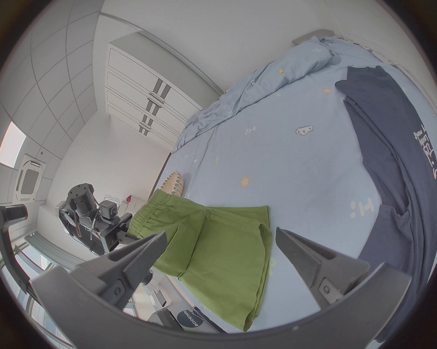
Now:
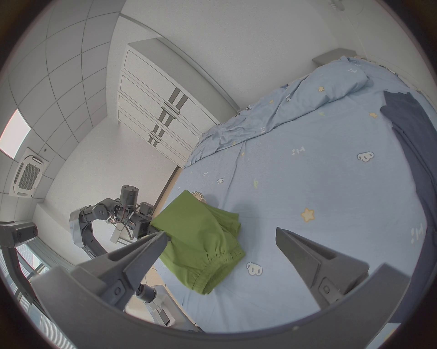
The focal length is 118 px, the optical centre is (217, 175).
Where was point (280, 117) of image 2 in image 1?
[244, 101]
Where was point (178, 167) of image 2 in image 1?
[170, 152]
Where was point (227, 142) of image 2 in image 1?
[204, 127]
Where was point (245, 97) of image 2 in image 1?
[228, 82]
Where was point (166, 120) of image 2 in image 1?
[153, 109]
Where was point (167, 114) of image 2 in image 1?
[153, 103]
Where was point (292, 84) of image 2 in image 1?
[259, 69]
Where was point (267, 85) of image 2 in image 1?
[248, 69]
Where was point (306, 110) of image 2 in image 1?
[266, 92]
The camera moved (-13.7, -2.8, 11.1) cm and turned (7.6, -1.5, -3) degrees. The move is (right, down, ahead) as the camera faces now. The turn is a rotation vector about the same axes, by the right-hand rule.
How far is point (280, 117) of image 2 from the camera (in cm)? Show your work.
Match in image 1: (244, 101)
Lens distortion: too large to triangulate
Depth ≈ 52.3 cm
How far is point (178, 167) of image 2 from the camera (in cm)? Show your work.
Match in image 1: (170, 152)
Lens distortion: small
Without the rotation = (170, 152) rotated by (-7.6, 1.5, 3) degrees = (175, 166)
Parallax in x = 175 - 178 = -3 px, too small to triangulate
Depth ≈ 370.7 cm
